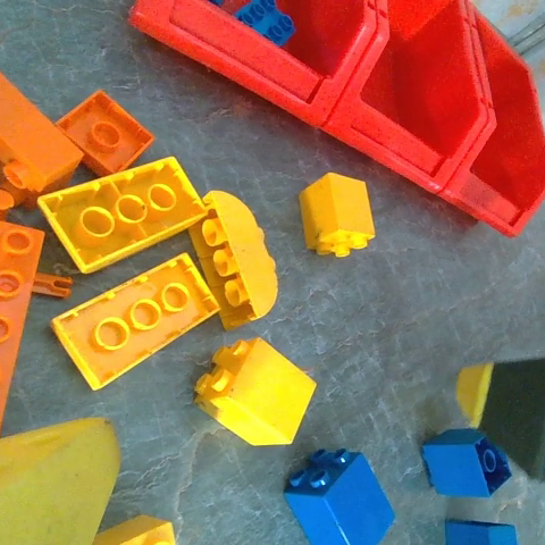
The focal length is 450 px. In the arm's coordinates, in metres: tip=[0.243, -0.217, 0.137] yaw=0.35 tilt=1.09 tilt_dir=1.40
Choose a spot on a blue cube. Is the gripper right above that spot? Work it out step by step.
Blue cube: pixel (338, 500)
Going straight down, the gripper lands at: (121, 456)
Gap right in the image ≈ 0.088 m
Gap up in the image ≈ -0.017 m
Image right, in the arm's axes = (cos(yaw), sin(yaw)) = (cos(0.35), sin(0.35)) = (0.939, 0.343)
Image up, in the arm's axes = (-sin(yaw), cos(yaw)) = (-0.343, 0.939)
Move = gap right × image right + gap up × image up = 0.088 × (0.939, 0.343) + (-0.017) × (-0.343, 0.939) = (0.088, 0.014) m
Target = tip + move = (0.243, -0.217) + (0.088, 0.014) = (0.331, -0.203) m
Length of the move = √(0.088² + 0.014²) = 0.089 m
Lined up (within 0.02 m)? 0.089 ≥ 0.02, so no
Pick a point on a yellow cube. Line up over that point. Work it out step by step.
Yellow cube: pixel (259, 392)
Going straight down, the gripper lands at: (121, 456)
Gap right in the image ≈ 0.042 m
Gap up in the image ≈ 0.026 m
Image right, in the arm's axes = (cos(yaw), sin(yaw)) = (cos(0.35), sin(0.35)) = (0.939, 0.343)
Image up, in the arm's axes = (-sin(yaw), cos(yaw)) = (-0.343, 0.939)
Move = gap right × image right + gap up × image up = 0.042 × (0.939, 0.343) + 0.026 × (-0.343, 0.939) = (0.031, 0.039) m
Target = tip + move = (0.243, -0.217) + (0.031, 0.039) = (0.274, -0.178) m
Length of the move = √(0.031² + 0.039²) = 0.050 m
Lined up before the move (within 0.02 m)? 0.050 ≥ 0.02, so no
